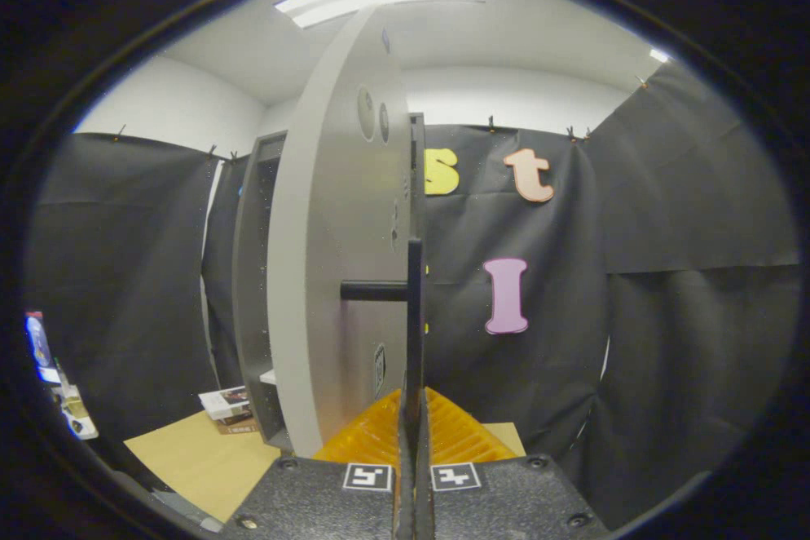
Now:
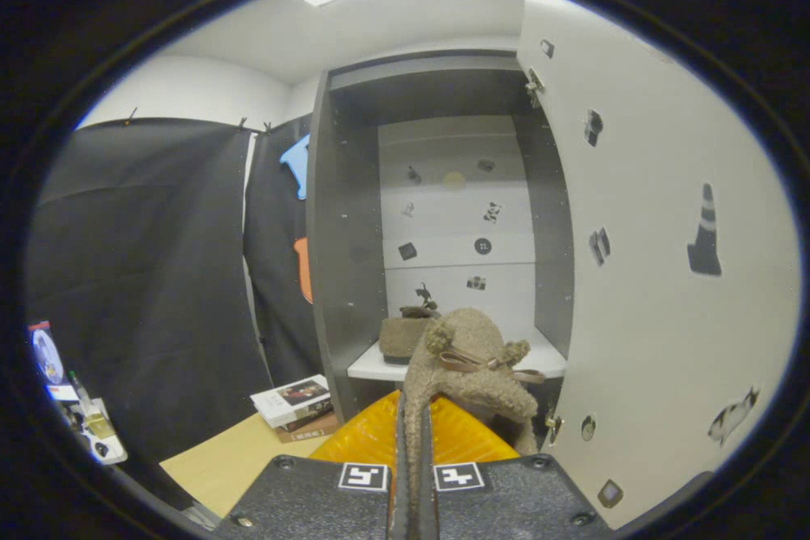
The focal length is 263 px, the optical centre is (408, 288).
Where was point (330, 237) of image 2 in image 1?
[246, 285]
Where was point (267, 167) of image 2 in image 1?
[228, 195]
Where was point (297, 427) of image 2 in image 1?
[234, 422]
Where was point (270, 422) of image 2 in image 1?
[212, 415]
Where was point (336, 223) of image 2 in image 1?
[253, 274]
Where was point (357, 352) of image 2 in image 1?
[265, 366]
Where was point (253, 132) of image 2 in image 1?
[220, 159]
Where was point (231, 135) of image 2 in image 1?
[202, 161]
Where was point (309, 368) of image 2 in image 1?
hidden
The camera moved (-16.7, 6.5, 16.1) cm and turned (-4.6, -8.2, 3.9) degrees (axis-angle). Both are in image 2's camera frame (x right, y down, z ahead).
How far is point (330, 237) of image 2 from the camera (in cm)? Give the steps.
In image 1: (246, 285)
Lens distortion: too large to triangulate
Depth ≈ 40.3 cm
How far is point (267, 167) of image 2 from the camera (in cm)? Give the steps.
In image 1: (228, 195)
Lens distortion: too large to triangulate
Depth ≈ 98.5 cm
